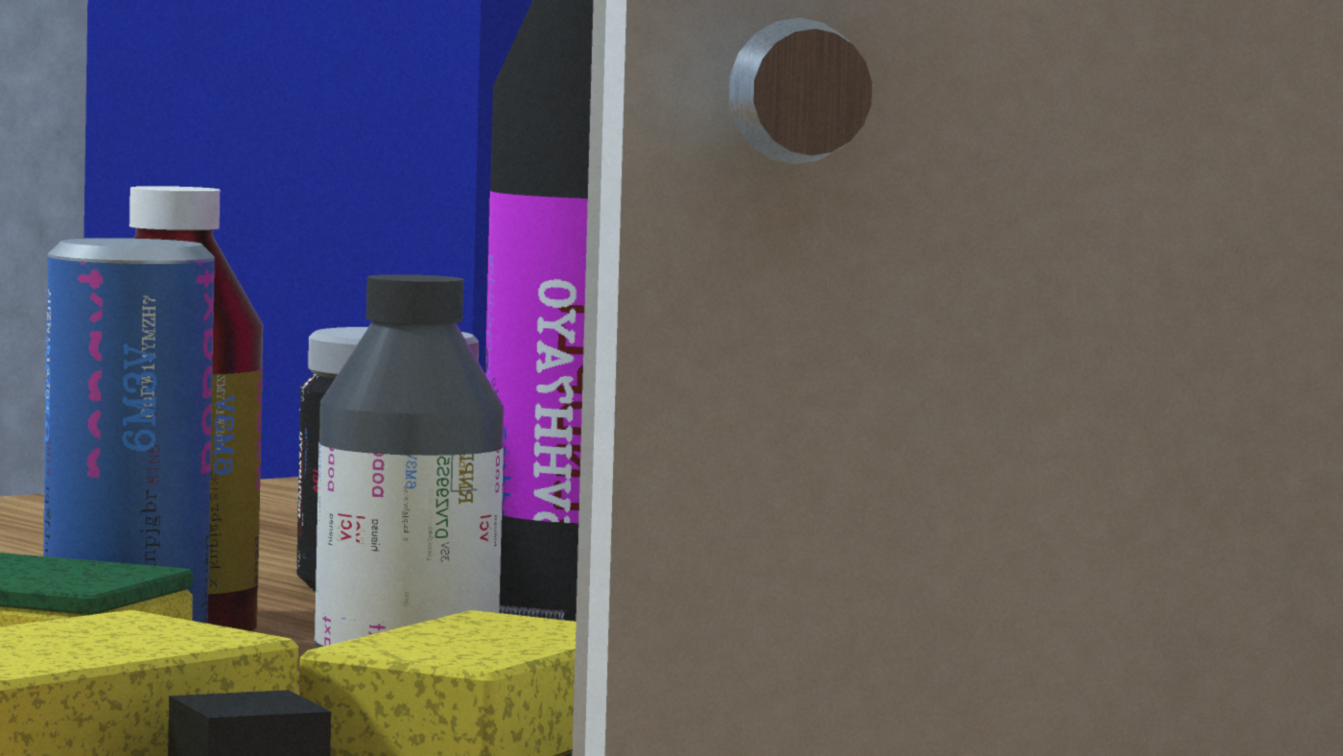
camera to the spot at pixel (547, 484) longer than camera to the spot at pixel (582, 631)?
Yes.
Which sits closer to the camera, the spot at pixel (780, 672) or the bottle at (408, 469), in this frame? Reply in plain English.
Looks like the spot at pixel (780, 672).
quick q: the can at (129, 405) under 80 centimetres from the cam?
No.
Which sits closer to the camera, the spot at pixel (720, 644) or the spot at pixel (466, 618), in this frame? Reply in plain English.
The spot at pixel (720, 644) is closer to the camera.
Determine whether the spot at pixel (1005, 744) is positioned farther from the camera than the spot at pixel (364, 619).
No.
How distant is the spot at pixel (1005, 744) from the spot at pixel (780, 672)? Round it. Reply in plain English.
Best guess: 5 centimetres.
